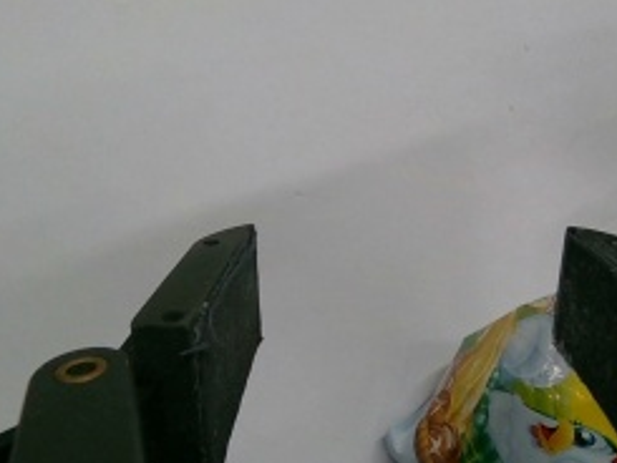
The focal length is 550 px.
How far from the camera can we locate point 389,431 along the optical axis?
214 mm

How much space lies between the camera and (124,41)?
0.288 metres

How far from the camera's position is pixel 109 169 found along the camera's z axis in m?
0.248

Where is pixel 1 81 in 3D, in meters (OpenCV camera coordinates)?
(-0.135, -0.066, 0.256)

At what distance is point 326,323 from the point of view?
24.0 cm

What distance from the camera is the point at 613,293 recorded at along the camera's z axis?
82 mm

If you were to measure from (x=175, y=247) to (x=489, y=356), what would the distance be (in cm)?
13.8

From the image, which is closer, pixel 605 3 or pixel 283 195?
pixel 283 195

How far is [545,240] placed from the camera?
306mm

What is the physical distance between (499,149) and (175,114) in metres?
0.191

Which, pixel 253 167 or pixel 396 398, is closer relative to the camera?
pixel 396 398

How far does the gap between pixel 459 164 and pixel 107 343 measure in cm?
21.0

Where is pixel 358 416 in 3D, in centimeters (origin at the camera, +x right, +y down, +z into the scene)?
(2.1, 7.7, 22.3)

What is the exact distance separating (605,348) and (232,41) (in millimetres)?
272

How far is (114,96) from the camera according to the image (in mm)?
269

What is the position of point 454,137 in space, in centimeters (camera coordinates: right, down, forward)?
(8.8, -5.6, 32.3)

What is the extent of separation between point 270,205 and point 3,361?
0.124 m

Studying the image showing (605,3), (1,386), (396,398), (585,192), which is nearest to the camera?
(1,386)

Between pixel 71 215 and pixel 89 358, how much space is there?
174mm

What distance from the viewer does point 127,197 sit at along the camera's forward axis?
24.4 cm

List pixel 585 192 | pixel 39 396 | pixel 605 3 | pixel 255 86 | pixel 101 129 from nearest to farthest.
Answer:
1. pixel 39 396
2. pixel 101 129
3. pixel 255 86
4. pixel 585 192
5. pixel 605 3

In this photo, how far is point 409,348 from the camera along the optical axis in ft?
0.808

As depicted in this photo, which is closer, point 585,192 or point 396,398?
point 396,398
